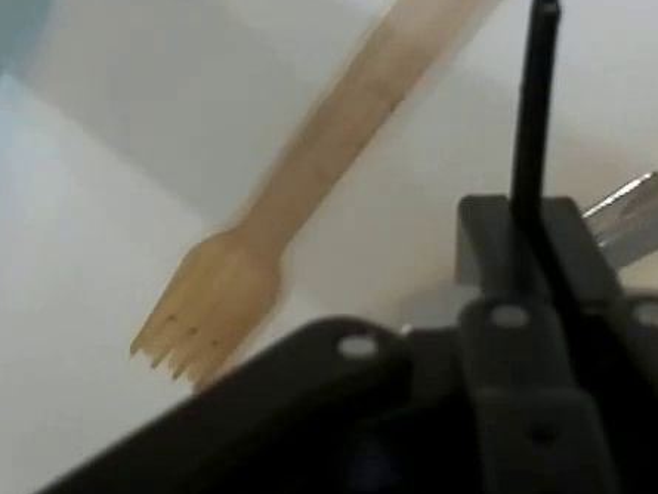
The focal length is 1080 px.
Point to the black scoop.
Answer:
[537, 105]

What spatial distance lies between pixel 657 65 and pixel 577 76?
1.8 centimetres

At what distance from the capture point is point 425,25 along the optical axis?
0.244 metres

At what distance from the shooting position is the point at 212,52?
0.255 m

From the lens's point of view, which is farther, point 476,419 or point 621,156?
point 621,156

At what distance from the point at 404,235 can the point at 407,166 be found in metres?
0.020

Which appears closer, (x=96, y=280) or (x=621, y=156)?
(x=621, y=156)

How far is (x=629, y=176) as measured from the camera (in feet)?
0.850

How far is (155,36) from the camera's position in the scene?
255mm

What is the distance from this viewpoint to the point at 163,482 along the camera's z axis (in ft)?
0.329

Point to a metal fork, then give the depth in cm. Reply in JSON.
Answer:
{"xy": [639, 219], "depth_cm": 26.2}

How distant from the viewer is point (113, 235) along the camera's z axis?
286 mm

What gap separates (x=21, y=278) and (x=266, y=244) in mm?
70

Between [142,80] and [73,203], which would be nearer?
[142,80]

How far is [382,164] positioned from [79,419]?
0.403ft

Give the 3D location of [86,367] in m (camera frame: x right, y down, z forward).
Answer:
(-0.068, 0.033, 0.309)

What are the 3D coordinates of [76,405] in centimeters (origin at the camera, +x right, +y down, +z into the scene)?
(-7.3, 4.5, 31.7)

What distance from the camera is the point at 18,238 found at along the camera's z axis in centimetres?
29.0

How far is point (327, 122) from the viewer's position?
0.259 meters
